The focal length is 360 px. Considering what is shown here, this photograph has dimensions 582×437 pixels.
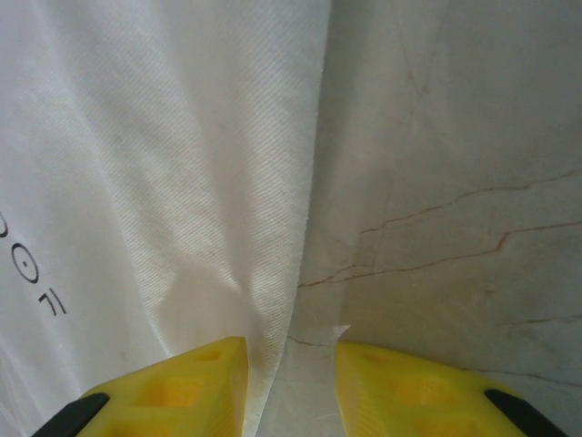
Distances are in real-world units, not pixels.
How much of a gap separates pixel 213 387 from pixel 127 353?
3.32 inches

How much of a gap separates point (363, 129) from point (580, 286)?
0.144ft

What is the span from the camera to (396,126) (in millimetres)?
62

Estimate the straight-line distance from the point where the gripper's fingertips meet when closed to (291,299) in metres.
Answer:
0.01

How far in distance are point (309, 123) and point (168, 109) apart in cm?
3.4

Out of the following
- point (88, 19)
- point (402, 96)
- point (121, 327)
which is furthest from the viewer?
point (121, 327)

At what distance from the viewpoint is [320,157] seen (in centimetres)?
7.1

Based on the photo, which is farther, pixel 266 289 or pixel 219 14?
pixel 266 289

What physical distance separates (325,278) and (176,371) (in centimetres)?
3.7

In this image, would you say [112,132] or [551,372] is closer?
[551,372]

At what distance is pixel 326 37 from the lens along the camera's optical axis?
0.06 m

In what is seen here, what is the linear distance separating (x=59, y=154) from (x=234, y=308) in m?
0.07

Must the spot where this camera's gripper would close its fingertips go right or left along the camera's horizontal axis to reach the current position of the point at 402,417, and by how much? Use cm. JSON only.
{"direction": "right", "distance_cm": 1.7}

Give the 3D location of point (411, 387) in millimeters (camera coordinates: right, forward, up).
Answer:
(25, 71, -33)

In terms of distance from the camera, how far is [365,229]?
0.07m

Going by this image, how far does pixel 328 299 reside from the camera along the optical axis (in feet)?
0.28

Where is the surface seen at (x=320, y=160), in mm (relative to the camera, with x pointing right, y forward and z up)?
(7, 72, 12)

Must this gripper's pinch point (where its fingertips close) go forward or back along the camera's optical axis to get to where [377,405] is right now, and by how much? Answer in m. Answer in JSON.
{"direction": "back", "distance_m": 0.034}

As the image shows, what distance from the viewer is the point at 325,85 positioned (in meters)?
0.07

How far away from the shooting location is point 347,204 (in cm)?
7.2

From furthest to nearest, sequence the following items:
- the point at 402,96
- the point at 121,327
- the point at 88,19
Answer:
the point at 121,327
the point at 88,19
the point at 402,96

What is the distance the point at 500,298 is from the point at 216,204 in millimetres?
62

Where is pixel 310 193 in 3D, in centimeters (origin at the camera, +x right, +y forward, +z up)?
(0.5, 7.6, 0.6)

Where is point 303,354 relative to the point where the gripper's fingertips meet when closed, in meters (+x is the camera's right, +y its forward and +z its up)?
(0.003, 0.003, -0.001)

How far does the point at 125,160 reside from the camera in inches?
3.60

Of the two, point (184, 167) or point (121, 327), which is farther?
point (121, 327)

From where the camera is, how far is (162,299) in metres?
0.11
